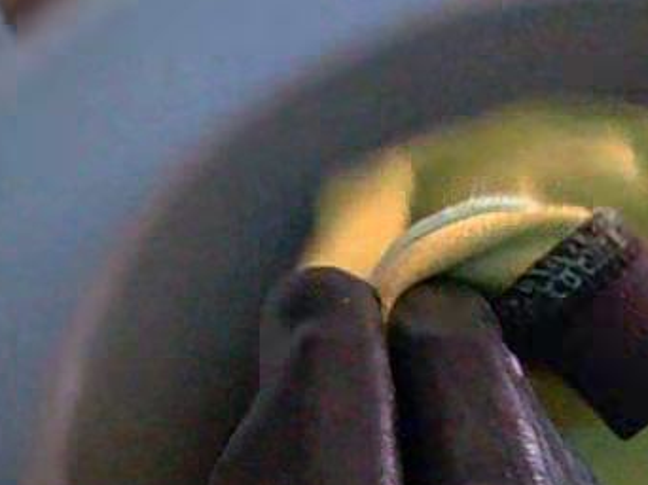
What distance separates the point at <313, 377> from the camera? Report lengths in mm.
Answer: It's 66 mm away.
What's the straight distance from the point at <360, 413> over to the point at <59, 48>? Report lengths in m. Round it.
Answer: About 0.30 m, straight-line.
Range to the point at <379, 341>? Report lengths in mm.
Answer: About 73 mm from the camera.
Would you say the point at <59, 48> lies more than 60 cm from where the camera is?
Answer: No.
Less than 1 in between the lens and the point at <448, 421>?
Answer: No.
